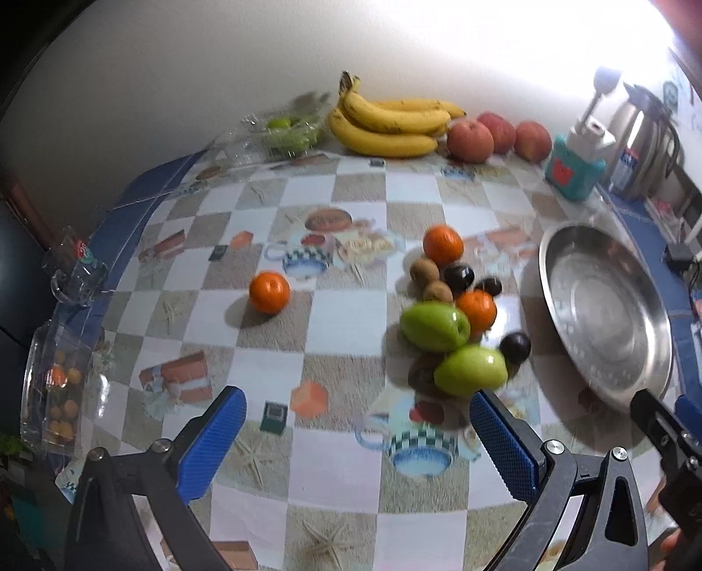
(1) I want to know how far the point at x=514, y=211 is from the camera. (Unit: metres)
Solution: 0.286
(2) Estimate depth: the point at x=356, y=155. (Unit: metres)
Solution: 0.366
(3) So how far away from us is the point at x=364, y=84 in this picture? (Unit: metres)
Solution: 0.359
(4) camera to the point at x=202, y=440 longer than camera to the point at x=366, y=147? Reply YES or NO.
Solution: NO
